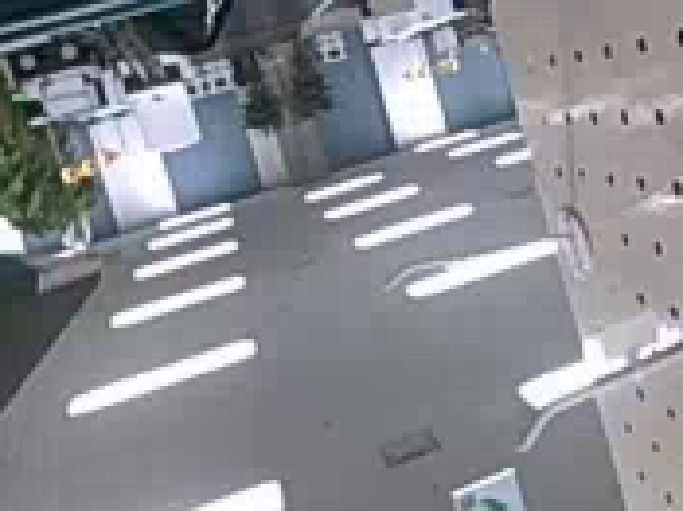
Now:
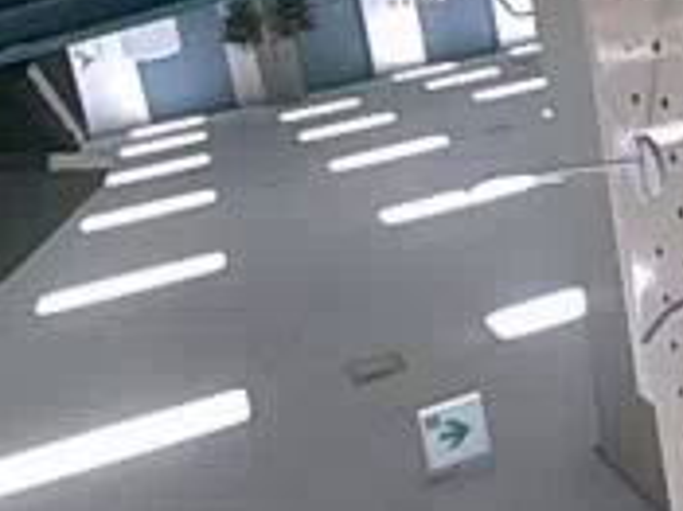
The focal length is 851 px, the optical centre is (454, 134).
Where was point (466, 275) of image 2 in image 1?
[496, 346]
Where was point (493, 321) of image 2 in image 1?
[526, 392]
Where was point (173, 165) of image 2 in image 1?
[202, 254]
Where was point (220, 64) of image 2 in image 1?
[243, 150]
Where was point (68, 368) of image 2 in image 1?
[98, 471]
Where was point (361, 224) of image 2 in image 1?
[390, 300]
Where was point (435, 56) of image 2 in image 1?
[454, 125]
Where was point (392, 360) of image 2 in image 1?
[424, 440]
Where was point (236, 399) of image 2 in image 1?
[268, 492]
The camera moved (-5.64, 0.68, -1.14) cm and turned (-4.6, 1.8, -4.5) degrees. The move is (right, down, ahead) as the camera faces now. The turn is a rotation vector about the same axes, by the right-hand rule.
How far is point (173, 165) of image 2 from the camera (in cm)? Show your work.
Same point in image 1: (202, 254)
Lens distortion: small
Corrected for the turn = (202, 254) rotated by (4.6, -1.8, 4.5) degrees = (169, 165)
Shift in x = 169 - 173 = -4 px, too small to triangulate
Estimated depth ≈ 586.5 cm
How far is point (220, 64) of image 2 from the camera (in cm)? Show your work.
Same point in image 1: (243, 150)
Lens distortion: small
Corrected for the turn = (243, 150) rotated by (4.6, -1.8, 4.5) degrees = (216, 64)
Shift in x = 216 - 220 = -4 px, too small to triangulate
Estimated depth ≈ 664.4 cm
